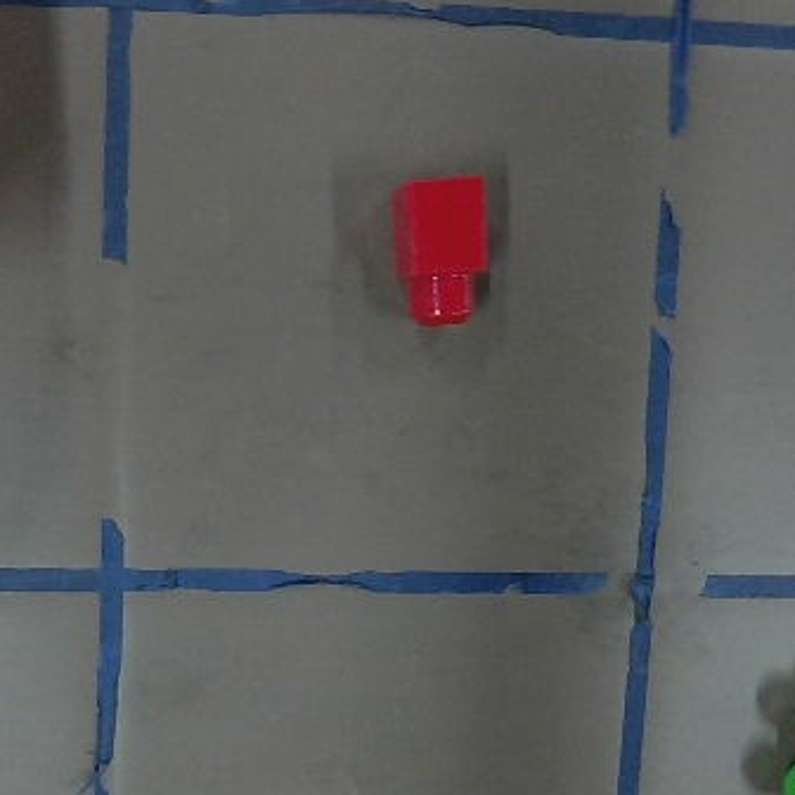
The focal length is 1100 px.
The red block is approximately 34 mm in width.
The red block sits 434 mm from the camera.
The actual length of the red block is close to 56 mm.
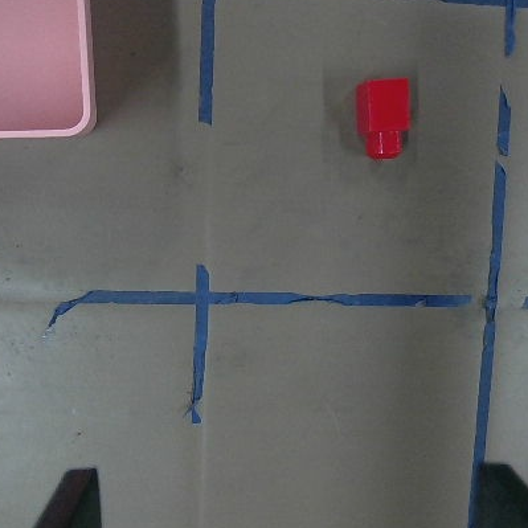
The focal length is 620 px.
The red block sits 447 mm from the camera.
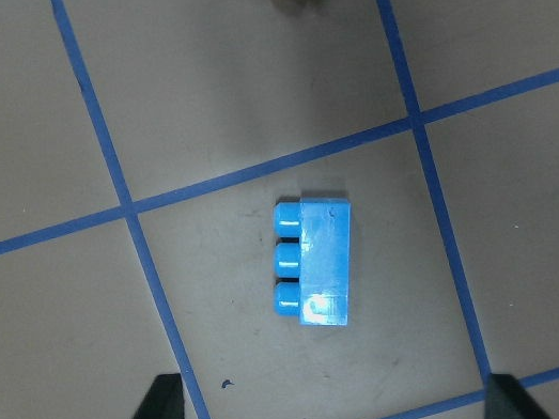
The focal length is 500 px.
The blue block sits 372 mm from the camera.
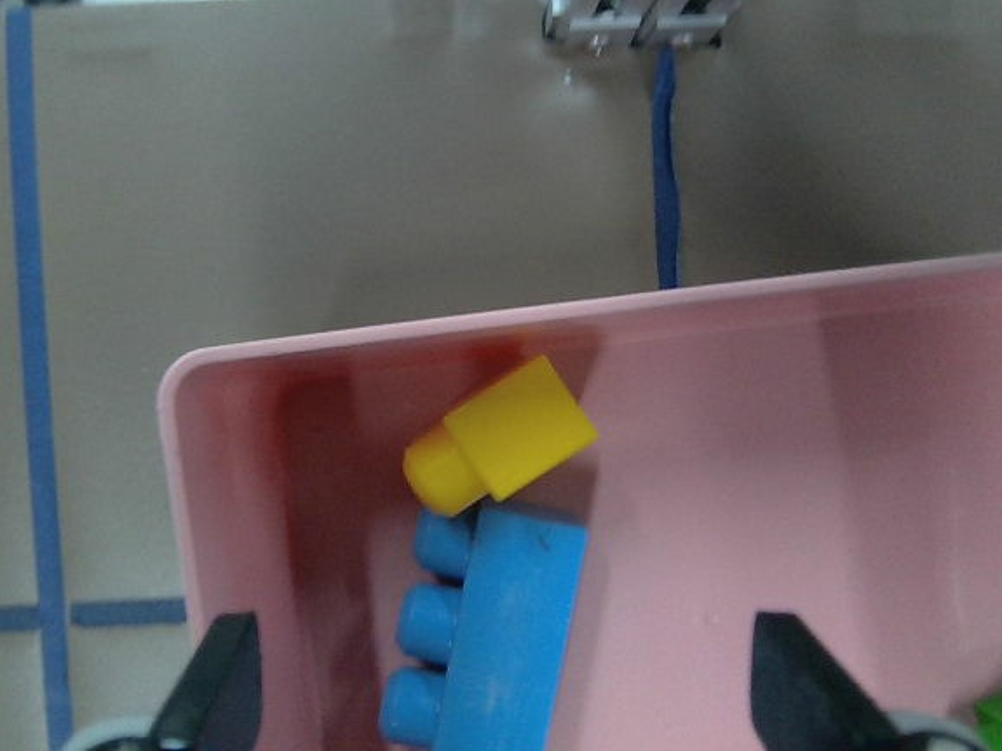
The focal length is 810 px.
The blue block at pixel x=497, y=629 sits 275 mm from the camera.
